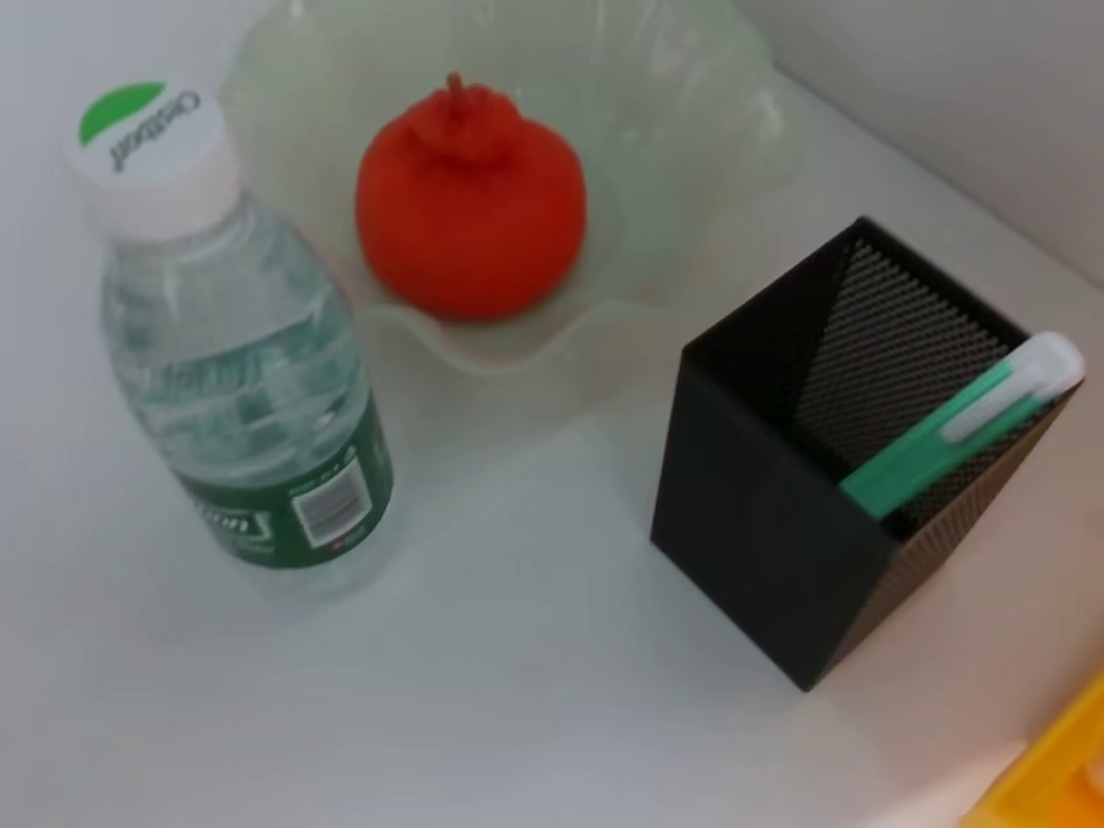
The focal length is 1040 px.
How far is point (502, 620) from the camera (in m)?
0.336
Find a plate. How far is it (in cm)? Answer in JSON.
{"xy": [690, 123], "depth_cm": 42.8}
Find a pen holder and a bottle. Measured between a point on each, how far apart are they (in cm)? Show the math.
Pen holder: pixel (775, 499), depth ≈ 26.5 cm
Bottle: pixel (244, 378), depth ≈ 24.2 cm
Gap in the image plane ≈ 13.1 cm
Depth gap = 26.5 - 24.2 = 2.3 cm
Straight-line distance = √(gap in the image plane² + depth gap²) = √(13.1² + 2.3²) = 13.3 cm
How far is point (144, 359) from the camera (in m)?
0.236
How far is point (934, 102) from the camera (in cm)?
42.7
